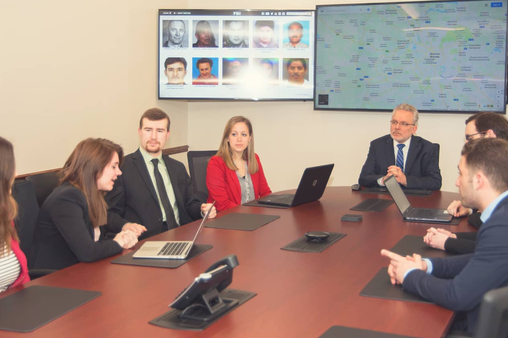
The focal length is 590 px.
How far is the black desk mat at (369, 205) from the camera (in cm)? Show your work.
Edges: (349, 208), (393, 201)
Physical span ~ 27.1 cm
Span in the image = sqrt((393 - 349)**2 + (208 - 201)**2) = 45 px
Depth = focal length * physical span / span in the image = 590 * 27.1 / 45 = 355.3 cm
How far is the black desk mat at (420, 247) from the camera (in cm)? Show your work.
Edges: (390, 248), (444, 253)
Physical span ~ 24.0 cm
Span in the image = sqrt((444 - 390)**2 + (253 - 248)**2) = 54 px
Depth = focal length * physical span / span in the image = 590 * 24.0 / 54 = 262.2 cm
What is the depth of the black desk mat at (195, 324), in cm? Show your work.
Edges: (162, 327), (256, 293)
Physical span ~ 29.2 cm
Span in the image = sqrt((256 - 162)**2 + (327 - 293)**2) = 100 px
Depth = focal length * physical span / span in the image = 590 * 29.2 / 100 = 172.3 cm
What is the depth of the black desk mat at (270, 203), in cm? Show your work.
Edges: (243, 203), (291, 206)
Physical span ~ 30.0 cm
Span in the image = sqrt((291 - 243)**2 + (206 - 203)**2) = 48 px
Depth = focal length * physical span / span in the image = 590 * 30.0 / 48 = 368.8 cm
